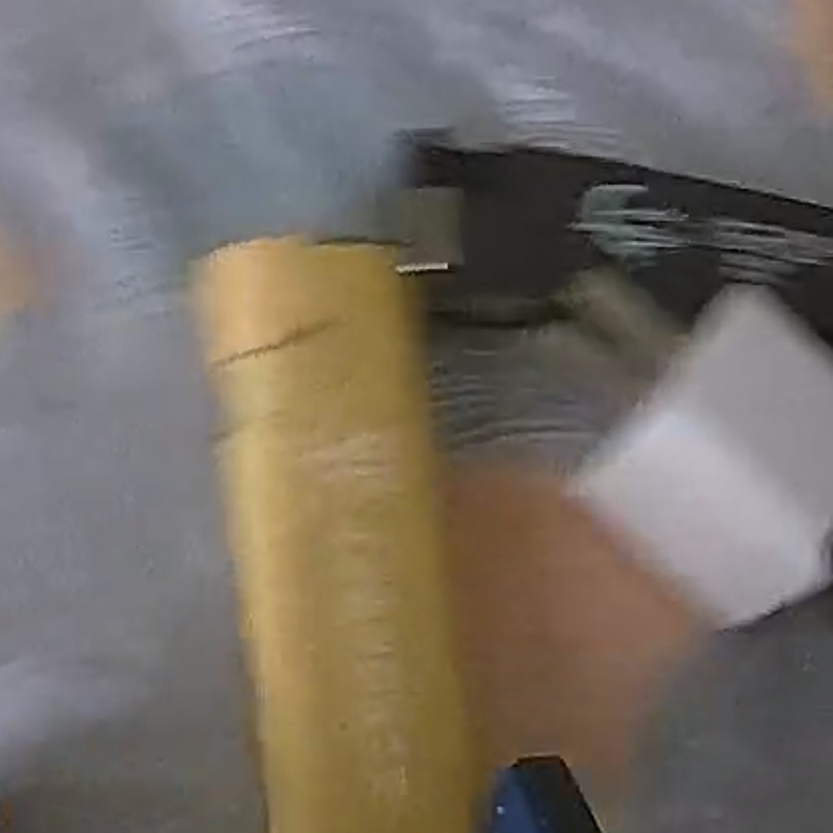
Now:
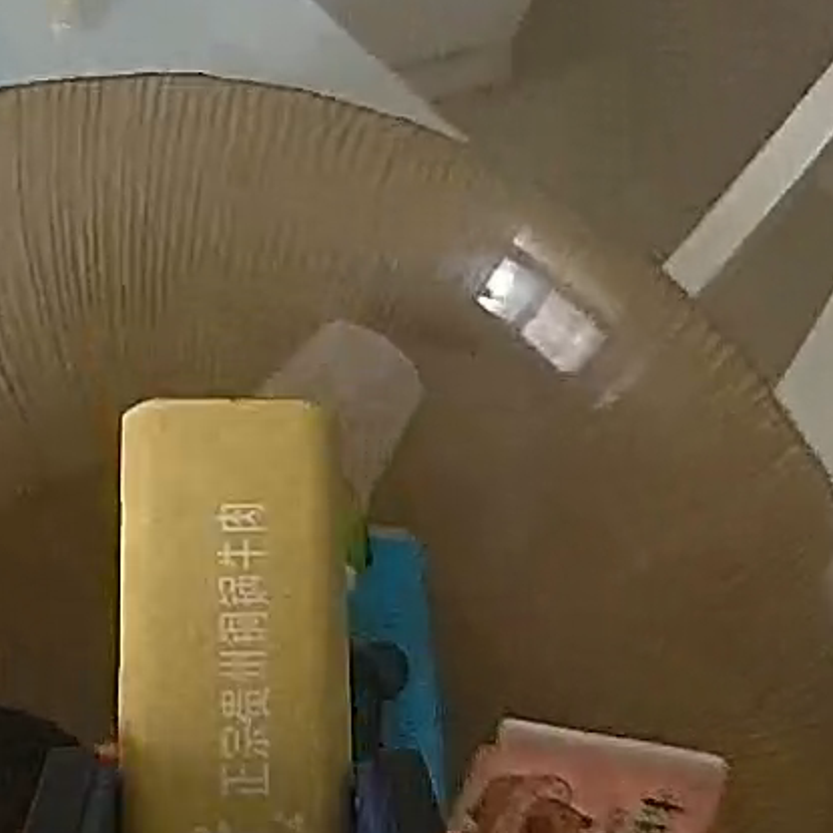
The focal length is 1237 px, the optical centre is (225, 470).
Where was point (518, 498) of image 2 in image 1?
out of view
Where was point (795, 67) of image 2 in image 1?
out of view
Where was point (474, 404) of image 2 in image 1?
out of view
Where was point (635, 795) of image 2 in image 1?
out of view
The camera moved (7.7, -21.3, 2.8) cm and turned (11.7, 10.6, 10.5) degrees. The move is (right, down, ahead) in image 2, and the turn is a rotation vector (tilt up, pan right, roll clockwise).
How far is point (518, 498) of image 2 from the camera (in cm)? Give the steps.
In image 1: out of view, so can't triangulate
Estimated depth ≈ 30.7 cm
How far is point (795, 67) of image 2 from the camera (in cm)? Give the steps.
In image 1: out of view, so can't triangulate
Estimated depth ≈ 225.4 cm
